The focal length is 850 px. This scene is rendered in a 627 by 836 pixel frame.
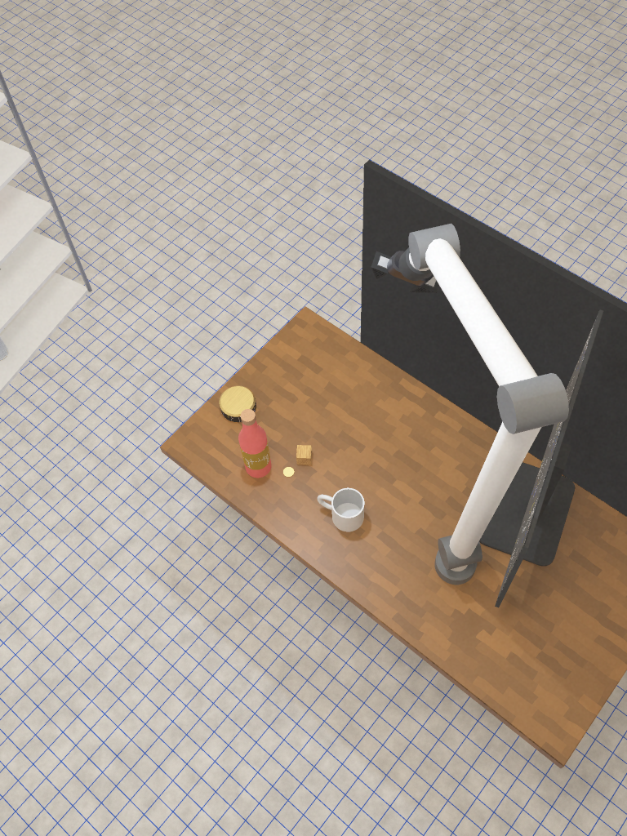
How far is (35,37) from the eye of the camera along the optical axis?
12.773ft

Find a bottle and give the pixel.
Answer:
(254, 446)

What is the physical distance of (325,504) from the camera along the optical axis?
1.853 meters

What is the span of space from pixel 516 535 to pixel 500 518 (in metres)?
0.048

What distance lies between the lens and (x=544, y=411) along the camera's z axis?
3.544 feet

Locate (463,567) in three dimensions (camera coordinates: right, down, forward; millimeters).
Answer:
(308, 308, 1743)

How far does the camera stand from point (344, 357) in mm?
2074

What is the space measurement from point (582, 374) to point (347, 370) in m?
0.652

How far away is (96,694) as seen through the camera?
94.79 inches

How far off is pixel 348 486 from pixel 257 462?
0.698 feet

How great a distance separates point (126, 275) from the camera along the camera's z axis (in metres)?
3.169

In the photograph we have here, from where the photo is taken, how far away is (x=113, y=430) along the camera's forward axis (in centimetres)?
283.7

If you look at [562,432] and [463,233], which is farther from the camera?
[463,233]

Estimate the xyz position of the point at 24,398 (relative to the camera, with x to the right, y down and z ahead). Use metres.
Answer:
(-0.992, -0.066, 2.913)

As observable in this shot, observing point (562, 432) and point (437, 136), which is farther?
point (437, 136)

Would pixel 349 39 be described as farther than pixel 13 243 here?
Yes

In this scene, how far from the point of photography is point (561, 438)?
1484 millimetres

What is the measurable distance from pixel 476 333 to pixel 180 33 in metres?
3.215

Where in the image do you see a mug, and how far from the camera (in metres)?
(345,509), 1.869 metres
